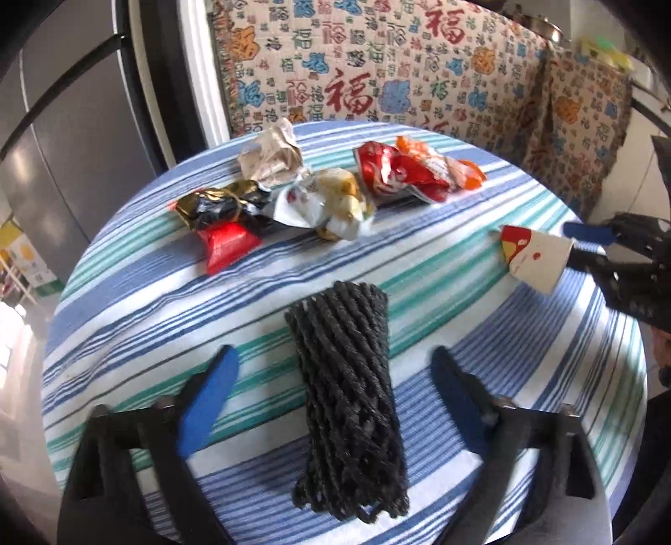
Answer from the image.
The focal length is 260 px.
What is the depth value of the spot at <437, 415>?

~106 mm

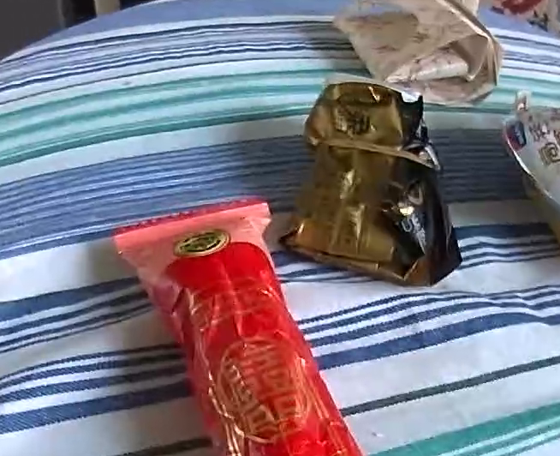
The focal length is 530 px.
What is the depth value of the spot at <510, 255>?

~160 mm

